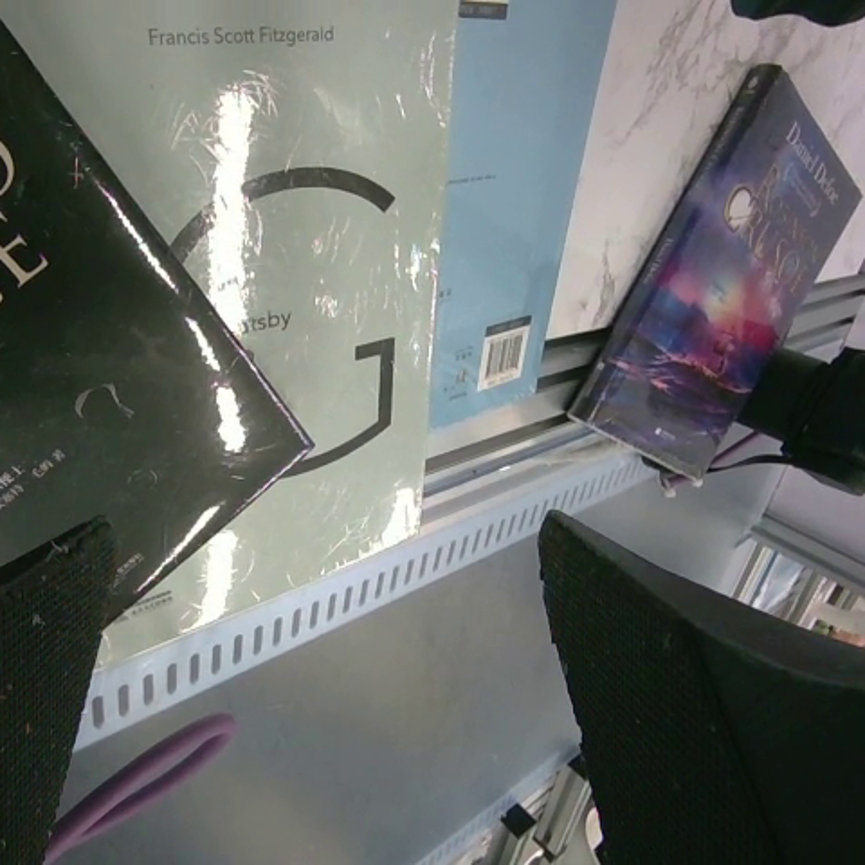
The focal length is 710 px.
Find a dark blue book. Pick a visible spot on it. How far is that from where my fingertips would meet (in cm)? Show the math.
Where the fingertips would meet: pixel (323, 524), depth ≈ 14.9 cm
Dark blue book: pixel (755, 226), depth ≈ 41.6 cm
Forward = object depth − fingertip depth = 41.6 − 14.9 = 26.7 cm
Right of the fingertips ≈ 25.4 cm
Down from the fingertips ≈ -14.3 cm
Total distance = √(forward² + right² + down²) = √(26.7² + 25.4² + (-14.3)²) = 39.5 cm
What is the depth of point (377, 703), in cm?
43.4
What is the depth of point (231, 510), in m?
0.221
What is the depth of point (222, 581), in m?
0.259
